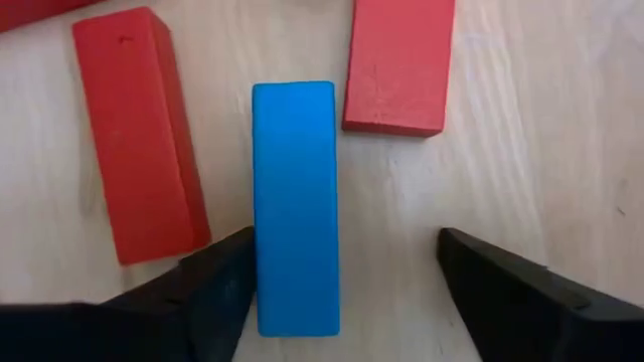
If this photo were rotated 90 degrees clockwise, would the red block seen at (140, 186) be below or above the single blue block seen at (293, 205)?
above
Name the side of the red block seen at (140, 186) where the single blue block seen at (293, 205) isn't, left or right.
left
